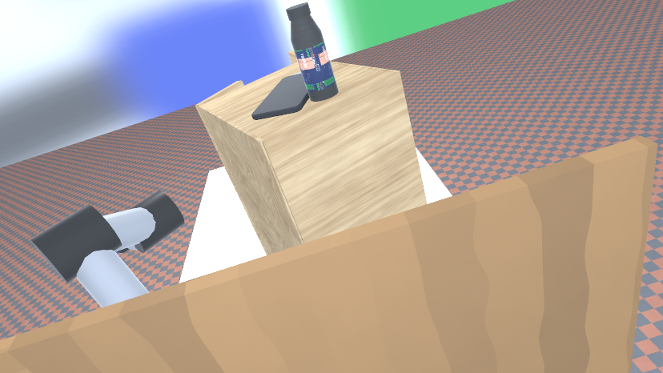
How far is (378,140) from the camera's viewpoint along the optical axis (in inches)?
24.23

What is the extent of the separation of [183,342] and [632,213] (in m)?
0.46

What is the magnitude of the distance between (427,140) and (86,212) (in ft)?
7.88

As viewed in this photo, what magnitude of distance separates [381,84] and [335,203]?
0.18m

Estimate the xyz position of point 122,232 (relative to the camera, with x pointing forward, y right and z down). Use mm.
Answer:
(824, -400, 88)

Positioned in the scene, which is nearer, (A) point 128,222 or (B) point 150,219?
(A) point 128,222

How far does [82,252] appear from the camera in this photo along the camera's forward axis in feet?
2.41

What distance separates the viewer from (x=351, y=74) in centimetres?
65.5

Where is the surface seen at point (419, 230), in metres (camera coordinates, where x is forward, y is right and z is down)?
(0.392, 0.081, 0.041)

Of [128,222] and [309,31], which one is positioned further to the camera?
[128,222]

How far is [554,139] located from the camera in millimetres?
2448

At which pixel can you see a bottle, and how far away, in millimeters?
[311,54], 557 millimeters

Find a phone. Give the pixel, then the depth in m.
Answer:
(283, 98), 0.618 m

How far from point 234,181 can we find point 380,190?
0.32 meters

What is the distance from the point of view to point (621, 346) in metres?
0.52

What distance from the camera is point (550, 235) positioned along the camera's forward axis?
0.41 meters

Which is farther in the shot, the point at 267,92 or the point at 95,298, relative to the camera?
the point at 95,298

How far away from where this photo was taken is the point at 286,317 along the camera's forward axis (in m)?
0.42

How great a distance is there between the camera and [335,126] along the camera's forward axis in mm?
571
